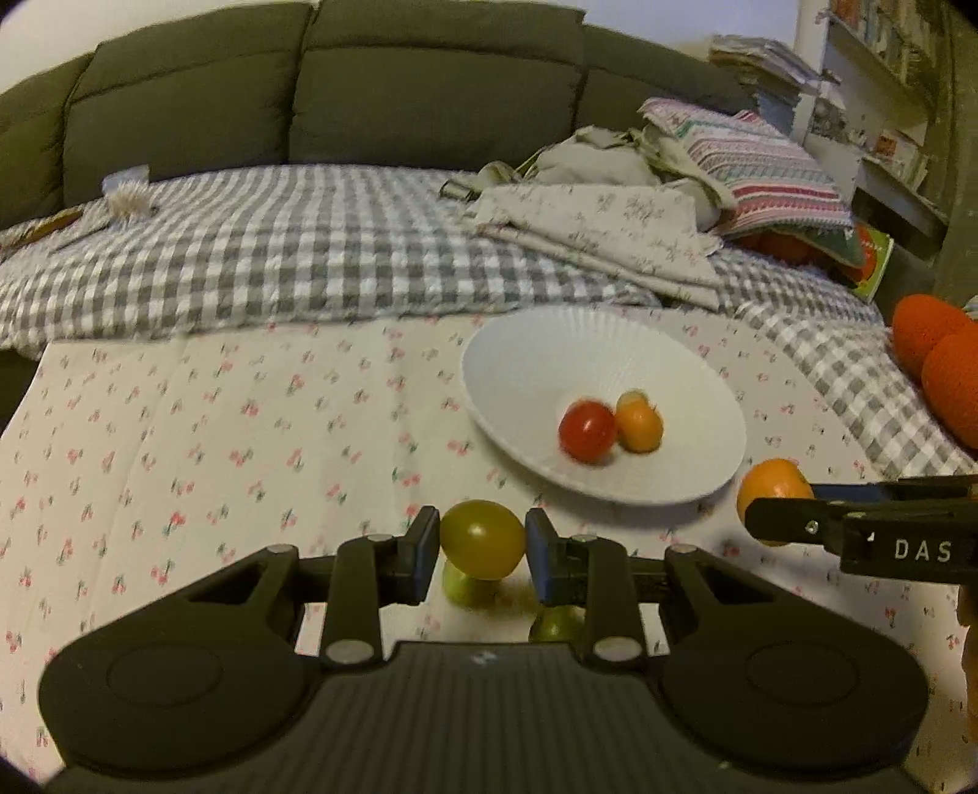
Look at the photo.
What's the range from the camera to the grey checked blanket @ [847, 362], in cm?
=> ~37.0cm.
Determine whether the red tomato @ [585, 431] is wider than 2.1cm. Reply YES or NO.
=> YES.
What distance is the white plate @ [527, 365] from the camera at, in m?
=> ~0.351m.
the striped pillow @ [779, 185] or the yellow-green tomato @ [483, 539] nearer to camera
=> The yellow-green tomato.
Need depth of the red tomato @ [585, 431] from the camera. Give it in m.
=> ~0.270m.
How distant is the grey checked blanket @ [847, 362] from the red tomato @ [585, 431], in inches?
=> ~13.7in.
